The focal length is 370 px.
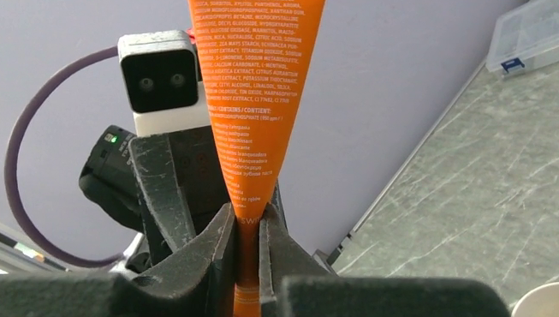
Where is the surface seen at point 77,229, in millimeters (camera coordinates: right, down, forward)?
(-382, 134, 681)

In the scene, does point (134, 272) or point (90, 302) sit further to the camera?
point (134, 272)

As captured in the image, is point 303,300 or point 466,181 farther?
point 466,181

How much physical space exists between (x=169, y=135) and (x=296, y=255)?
14.5 cm

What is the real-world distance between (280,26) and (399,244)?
605 millimetres

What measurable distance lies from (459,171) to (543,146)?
12.5cm

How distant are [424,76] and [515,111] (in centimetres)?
20.6

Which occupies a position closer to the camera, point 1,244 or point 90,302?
point 90,302

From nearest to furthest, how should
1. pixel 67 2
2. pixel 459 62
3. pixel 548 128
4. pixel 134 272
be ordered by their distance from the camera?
pixel 134 272 → pixel 548 128 → pixel 67 2 → pixel 459 62

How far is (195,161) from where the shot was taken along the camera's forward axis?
215mm

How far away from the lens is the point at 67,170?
0.654 meters

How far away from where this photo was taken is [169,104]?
8.87 inches

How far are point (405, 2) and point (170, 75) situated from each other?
0.645 m

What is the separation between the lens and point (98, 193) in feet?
0.915

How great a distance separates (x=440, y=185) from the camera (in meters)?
0.643

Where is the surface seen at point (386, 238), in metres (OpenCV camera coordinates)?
(0.191, 0.144, 0.671)

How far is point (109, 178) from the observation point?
27.0cm

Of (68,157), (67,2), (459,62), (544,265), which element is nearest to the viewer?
(544,265)

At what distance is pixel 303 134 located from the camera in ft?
2.403

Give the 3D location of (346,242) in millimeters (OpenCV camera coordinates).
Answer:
(134, 171, 755)

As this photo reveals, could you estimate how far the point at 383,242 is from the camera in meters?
0.671

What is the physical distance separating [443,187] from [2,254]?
0.764 meters

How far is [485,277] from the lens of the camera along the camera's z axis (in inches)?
19.19
